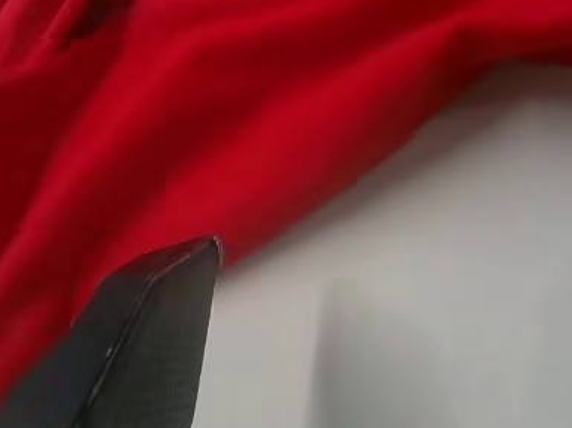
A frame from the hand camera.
> Is pixel <432, 294> or pixel <82, 228> the nearer one? Answer in a sentence.
Pixel <432, 294> is closer.
> Could you estimate how far pixel <127, 17> is from the camera in centimeters? Answer in a sentence.
Its depth is about 17.3cm.
> What's the depth of pixel <121, 310> in this frame in centimeters? Answer in a sentence.
It's 6.9cm away.
> Give me the range from the camera to pixel <489, 145>. (Unit: centimeters) Answer in a sentence.
It's 12.9cm away.
> Is pixel <495, 121> in excess of 20cm from the lens?
no
> Say the depth of pixel <484, 187>. (Unit: centimeters) Tell me briefly.
Maybe 12.6cm.
